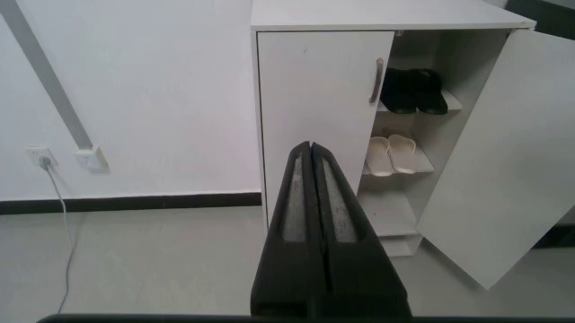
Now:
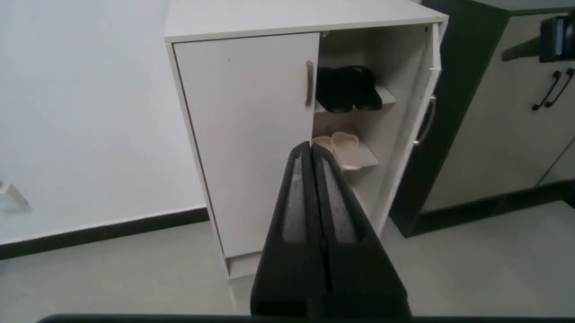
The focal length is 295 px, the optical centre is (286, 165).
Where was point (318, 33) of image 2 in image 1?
[393, 32]
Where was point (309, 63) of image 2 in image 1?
[380, 60]
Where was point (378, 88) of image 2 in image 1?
[444, 93]
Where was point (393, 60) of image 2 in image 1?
[466, 66]
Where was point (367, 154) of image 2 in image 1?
[423, 160]
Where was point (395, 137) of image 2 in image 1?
[457, 145]
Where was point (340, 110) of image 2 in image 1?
[402, 111]
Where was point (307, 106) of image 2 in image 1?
[371, 103]
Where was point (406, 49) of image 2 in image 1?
[481, 55]
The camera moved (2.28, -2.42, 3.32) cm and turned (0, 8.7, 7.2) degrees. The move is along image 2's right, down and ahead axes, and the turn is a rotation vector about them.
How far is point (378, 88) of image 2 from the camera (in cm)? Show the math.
In image 1: (444, 93)
Lens distortion: small
With the camera's turn undone = (444, 93) rotated by (0, -8.7, -7.2) degrees = (381, 82)
Disparity in y = 82 - 88 = -6 px, too small to triangulate
Depth ~ 74.1 cm
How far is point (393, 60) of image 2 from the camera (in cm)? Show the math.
In image 1: (466, 66)
Lens distortion: small
With the camera's turn undone = (466, 66) rotated by (0, -8.7, -7.2) degrees = (397, 56)
Disparity in x = 397 - 393 = 4 px, too small to triangulate
Depth ~ 67.8 cm
